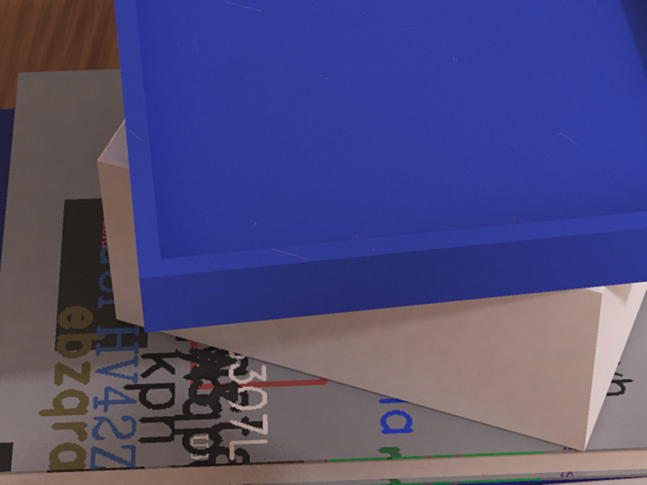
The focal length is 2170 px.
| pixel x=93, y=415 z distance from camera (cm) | 52.2 |
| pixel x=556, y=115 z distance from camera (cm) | 50.6 |
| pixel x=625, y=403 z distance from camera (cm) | 52.2 |
